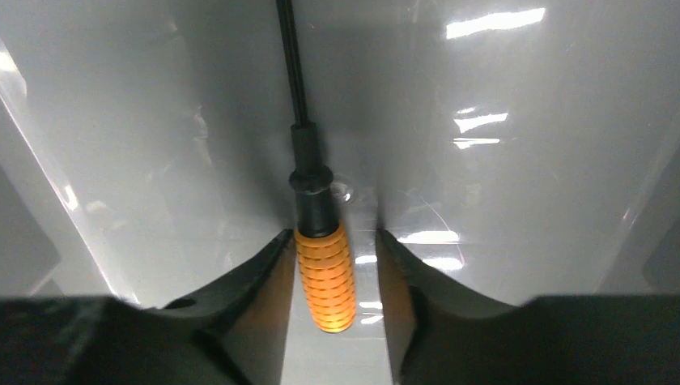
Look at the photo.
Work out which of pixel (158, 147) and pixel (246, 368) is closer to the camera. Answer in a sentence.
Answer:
Of pixel (158, 147) and pixel (246, 368), nearest the camera position is pixel (246, 368).
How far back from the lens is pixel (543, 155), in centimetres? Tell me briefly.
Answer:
Pixel (543, 155) is at a depth of 13.0 cm.
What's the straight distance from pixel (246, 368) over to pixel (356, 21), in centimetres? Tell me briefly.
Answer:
The estimated distance from pixel (356, 21) to pixel (246, 368) is 9.9 cm.
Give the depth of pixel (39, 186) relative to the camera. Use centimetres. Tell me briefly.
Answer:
Pixel (39, 186) has a depth from the camera of 14.3 cm.
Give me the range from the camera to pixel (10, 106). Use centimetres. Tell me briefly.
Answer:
The depth of pixel (10, 106) is 12.8 cm.
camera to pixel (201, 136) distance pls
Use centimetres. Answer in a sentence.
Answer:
From where the picture was taken, pixel (201, 136) is about 13.2 cm away.
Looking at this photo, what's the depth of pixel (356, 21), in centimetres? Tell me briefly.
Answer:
The camera's distance to pixel (356, 21) comes out to 10.9 cm.
